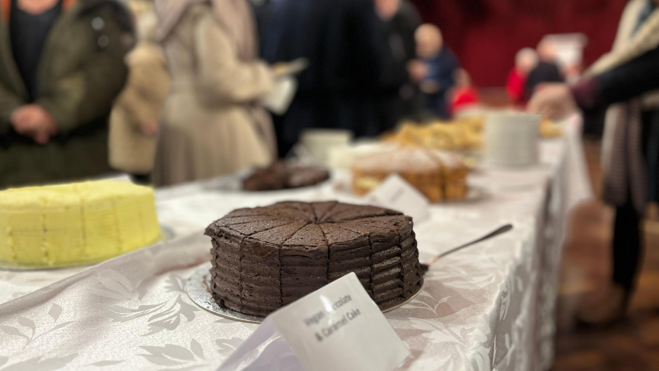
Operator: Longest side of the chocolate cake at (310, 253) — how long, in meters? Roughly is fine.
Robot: roughly 0.23 metres
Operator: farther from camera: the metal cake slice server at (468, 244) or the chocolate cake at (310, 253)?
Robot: the metal cake slice server
